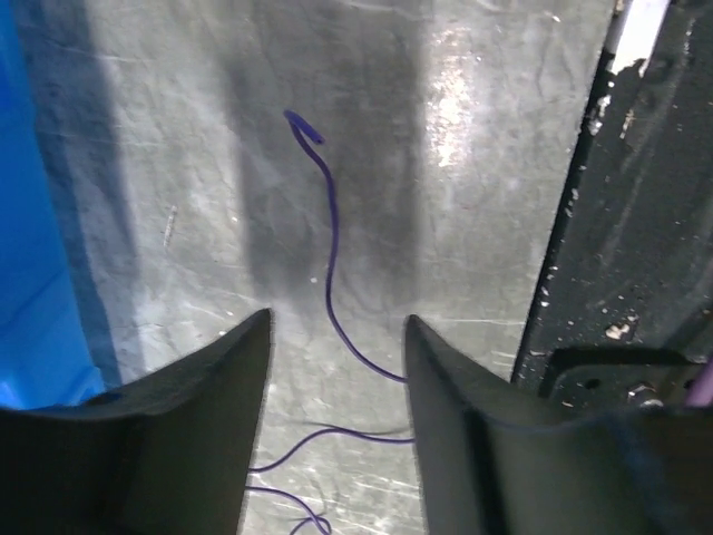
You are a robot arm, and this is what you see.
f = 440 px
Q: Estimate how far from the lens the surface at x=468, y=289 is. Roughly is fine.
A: 6 in.
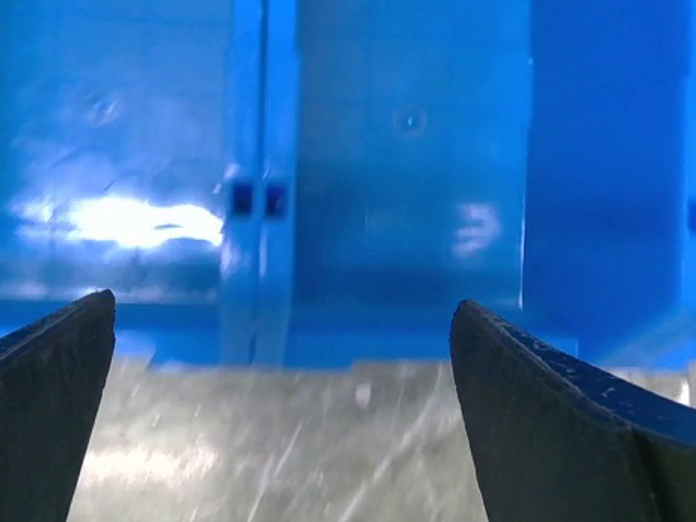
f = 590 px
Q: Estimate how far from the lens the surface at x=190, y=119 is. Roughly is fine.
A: 11 in.
